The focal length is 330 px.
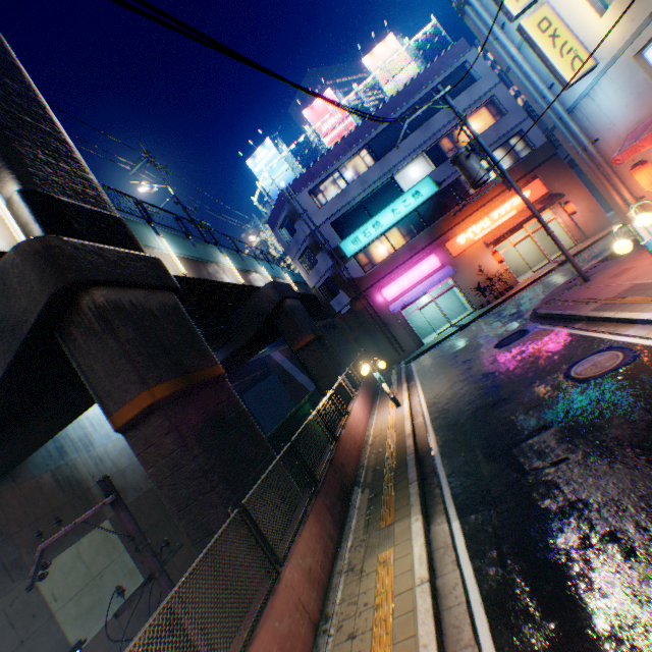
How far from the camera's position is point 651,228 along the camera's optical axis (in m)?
9.14

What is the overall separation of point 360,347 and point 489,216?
13.3 m

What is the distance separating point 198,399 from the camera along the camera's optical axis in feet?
27.7

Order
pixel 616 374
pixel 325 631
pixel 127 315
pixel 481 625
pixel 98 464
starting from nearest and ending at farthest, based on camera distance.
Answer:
pixel 481 625
pixel 325 631
pixel 616 374
pixel 127 315
pixel 98 464

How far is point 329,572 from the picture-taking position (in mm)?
6086

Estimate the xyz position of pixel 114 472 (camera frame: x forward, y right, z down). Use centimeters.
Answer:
(1532, -993, 687)

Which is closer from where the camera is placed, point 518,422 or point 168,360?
point 518,422

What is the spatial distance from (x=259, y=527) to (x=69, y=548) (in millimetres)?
12253

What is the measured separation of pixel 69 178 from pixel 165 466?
8626mm

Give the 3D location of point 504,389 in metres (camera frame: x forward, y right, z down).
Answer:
(9.22, 5.06, 1.80)

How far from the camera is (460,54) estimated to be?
2197 centimetres

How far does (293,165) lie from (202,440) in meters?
25.6

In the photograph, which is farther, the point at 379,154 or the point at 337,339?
the point at 337,339

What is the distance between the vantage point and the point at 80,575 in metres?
12.1

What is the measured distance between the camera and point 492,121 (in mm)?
22344

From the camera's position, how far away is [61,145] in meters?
10.2

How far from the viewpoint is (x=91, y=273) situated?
25.3 feet

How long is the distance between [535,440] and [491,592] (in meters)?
3.16

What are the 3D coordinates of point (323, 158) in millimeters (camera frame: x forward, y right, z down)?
(24344, -190, -12514)

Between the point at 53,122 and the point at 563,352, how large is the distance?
17.1 metres

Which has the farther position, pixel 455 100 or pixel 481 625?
pixel 455 100

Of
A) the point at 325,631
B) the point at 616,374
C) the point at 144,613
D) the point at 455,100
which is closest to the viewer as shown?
the point at 325,631

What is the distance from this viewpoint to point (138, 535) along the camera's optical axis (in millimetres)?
5750
